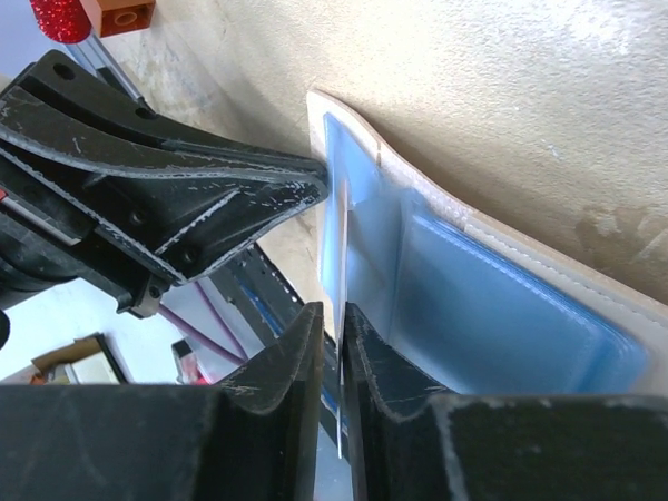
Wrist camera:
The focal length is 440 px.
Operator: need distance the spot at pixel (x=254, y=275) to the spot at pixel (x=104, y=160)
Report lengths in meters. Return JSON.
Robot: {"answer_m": 0.181}
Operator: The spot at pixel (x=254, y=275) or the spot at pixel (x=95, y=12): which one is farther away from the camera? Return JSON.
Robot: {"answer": "spot at pixel (x=254, y=275)"}
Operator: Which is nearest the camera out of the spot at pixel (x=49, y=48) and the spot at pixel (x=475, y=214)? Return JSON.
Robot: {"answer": "spot at pixel (x=475, y=214)"}
